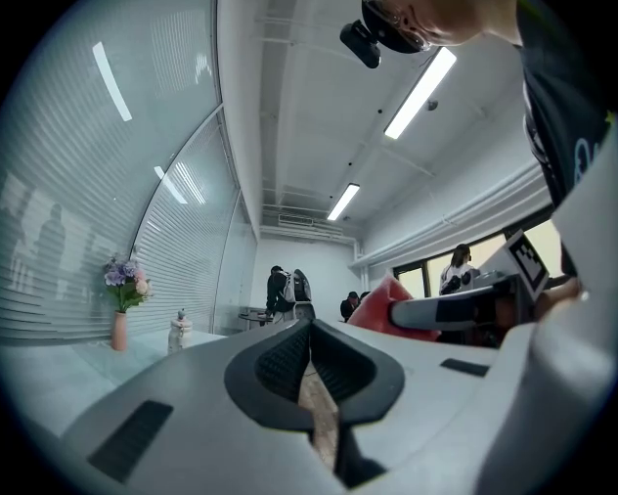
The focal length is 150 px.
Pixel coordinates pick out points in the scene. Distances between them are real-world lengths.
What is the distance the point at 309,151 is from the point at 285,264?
8.820 feet

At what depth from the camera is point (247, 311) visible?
9.759 feet

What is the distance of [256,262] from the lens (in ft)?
11.927

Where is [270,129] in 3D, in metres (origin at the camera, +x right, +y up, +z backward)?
(-0.653, 1.995, -2.052)

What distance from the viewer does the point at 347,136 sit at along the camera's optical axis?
6.720 feet

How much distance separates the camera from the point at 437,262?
2.392 meters

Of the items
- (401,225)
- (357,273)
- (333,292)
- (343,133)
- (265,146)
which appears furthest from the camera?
(357,273)

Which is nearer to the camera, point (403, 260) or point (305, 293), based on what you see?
point (305, 293)

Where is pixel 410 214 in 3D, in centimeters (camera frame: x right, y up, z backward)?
(210.4, 68.0, -267.6)

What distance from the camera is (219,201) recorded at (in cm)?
127.3

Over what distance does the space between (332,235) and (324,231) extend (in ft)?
0.892

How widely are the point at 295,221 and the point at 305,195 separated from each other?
0.742 metres

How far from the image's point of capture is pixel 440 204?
198.5cm

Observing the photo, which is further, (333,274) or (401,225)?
(333,274)

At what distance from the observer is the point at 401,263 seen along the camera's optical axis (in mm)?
3082

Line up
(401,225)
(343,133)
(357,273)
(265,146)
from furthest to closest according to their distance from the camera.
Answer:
(357,273) → (401,225) → (265,146) → (343,133)

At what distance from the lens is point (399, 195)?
294.3 cm

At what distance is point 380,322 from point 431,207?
307.4 cm

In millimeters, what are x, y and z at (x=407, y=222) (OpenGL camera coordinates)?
(2063, 522, -2739)

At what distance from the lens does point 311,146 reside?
2278 millimetres

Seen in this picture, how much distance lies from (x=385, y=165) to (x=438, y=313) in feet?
10.090

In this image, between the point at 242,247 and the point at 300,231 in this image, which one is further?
the point at 300,231

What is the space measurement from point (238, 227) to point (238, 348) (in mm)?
2159
